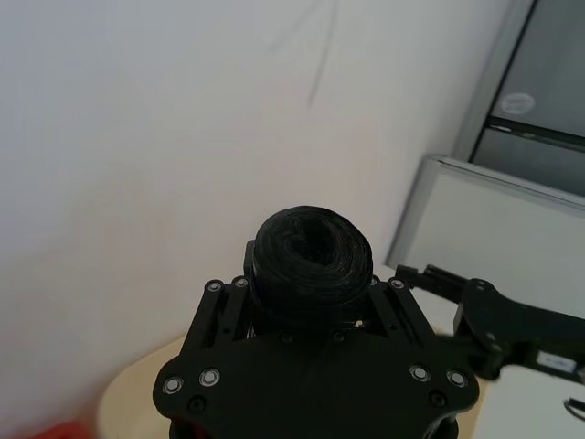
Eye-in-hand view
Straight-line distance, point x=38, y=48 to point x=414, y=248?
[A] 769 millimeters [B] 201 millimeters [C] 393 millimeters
A

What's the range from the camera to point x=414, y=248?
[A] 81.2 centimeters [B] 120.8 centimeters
A

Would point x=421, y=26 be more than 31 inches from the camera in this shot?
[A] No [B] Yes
A

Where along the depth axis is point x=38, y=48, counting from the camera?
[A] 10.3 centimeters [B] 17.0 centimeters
B

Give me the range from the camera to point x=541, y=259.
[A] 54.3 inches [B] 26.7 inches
B

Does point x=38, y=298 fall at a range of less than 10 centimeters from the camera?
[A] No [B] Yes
A

